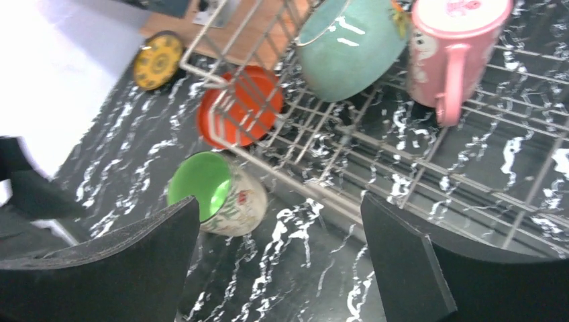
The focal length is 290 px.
What is the current distance between the fingertips and the pink mug located at [457, 25]? [cm] 26.0 cm.
